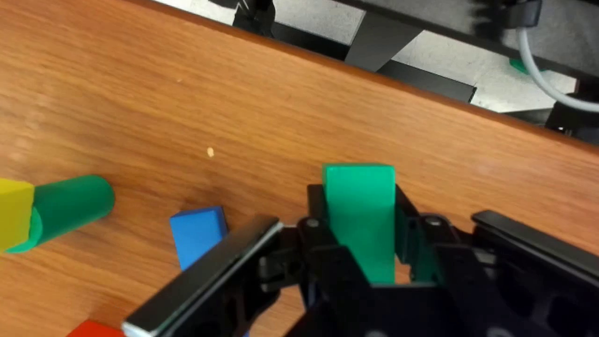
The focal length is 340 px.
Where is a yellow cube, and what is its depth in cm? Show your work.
Location: (15, 190)
Edge pixels: (17, 181), (17, 244)
Span in the image = 244 − 181 = 63 px
Real span ≈ 3.1 cm
Distance from the camera = focal length × real span / span in the image = 340 × 3.1 / 63 = 16.7 cm
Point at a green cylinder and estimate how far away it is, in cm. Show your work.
Location: (73, 201)
Edge pixels: (43, 185), (64, 233)
Span in the image = √((64 − 43)² + (233 − 185)²) = 52 px
Real span ≈ 2.9 cm
Distance from the camera = focal length × real span / span in the image = 340 × 2.9 / 52 = 19.0 cm
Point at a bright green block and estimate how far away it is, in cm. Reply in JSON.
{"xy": [358, 184], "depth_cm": 14.8}
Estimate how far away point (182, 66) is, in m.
0.21
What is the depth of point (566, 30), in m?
0.20
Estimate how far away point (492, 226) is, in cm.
11.9
